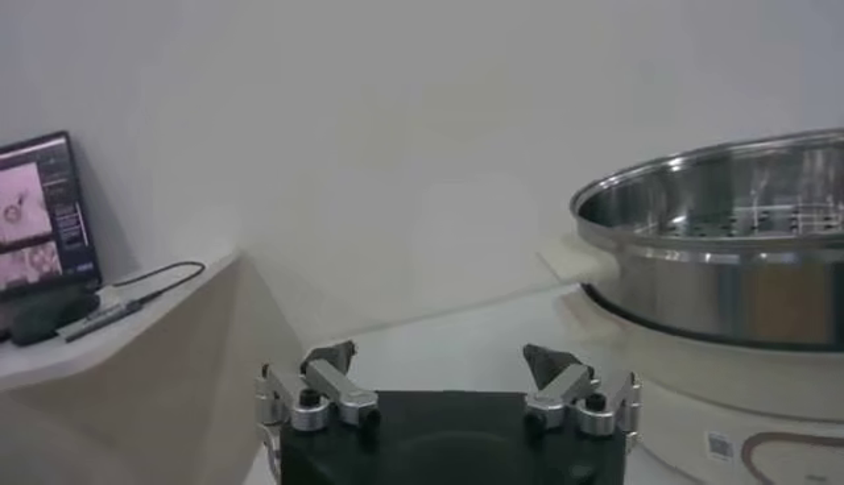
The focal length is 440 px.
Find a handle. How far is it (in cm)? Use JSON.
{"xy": [578, 262], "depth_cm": 35.4}
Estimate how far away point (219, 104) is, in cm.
68.1
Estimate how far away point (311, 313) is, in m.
0.766
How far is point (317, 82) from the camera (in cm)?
66.7
